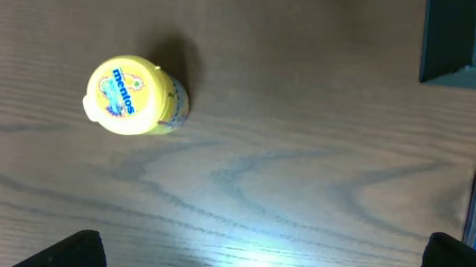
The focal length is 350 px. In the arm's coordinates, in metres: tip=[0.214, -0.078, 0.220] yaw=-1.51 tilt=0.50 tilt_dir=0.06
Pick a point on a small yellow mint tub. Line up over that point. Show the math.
Small yellow mint tub: pixel (135, 101)
Where the gripper would land: (259, 174)
Offset right in the picture ≈ -0.085 m
Offset up in the picture ≈ 0.057 m
Picture right, in the arm's axes = (cos(yaw), sin(yaw)) = (cos(-1.51), sin(-1.51)) = (0.061, -0.998)
Picture up, in the arm's axes = (-sin(yaw), cos(yaw)) = (0.998, 0.061)
Move = offset right × picture right + offset up × picture up = -0.085 × (0.061, -0.998) + 0.057 × (0.998, 0.061) = (0.052, 0.088) m
Goal = tip + move = (0.214, -0.078) + (0.052, 0.088) = (0.266, 0.010) m
Length of the move = √(0.052² + 0.088²) = 0.102 m
Already lined up (within 0.02 m)? 0.102 ≥ 0.02, so no
